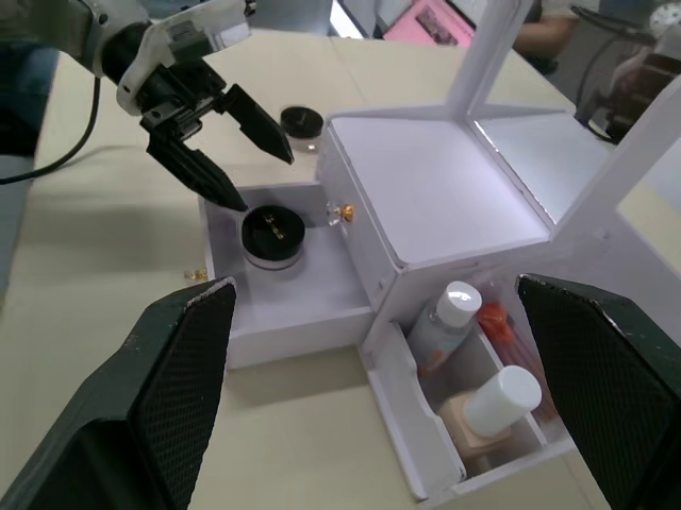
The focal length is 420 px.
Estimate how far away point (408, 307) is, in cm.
29.1
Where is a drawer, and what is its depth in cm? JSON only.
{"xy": [377, 271], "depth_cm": 29.1}
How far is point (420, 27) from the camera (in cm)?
119.7
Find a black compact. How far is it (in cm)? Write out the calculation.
Position in the image: (272, 228)
Edge pixels: (272, 205), (272, 269)
Span in pixels = 269 - 205 = 64 px
Physical span ≈ 5.6 cm
Distance from the camera = focal length × physical span / span in pixels = 420 × 5.6 / 64 = 36.8 cm
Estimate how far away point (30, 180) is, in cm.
39.3
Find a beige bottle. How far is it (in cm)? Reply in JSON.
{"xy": [479, 417], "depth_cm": 23.5}
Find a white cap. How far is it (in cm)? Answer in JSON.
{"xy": [512, 393], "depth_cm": 21.7}
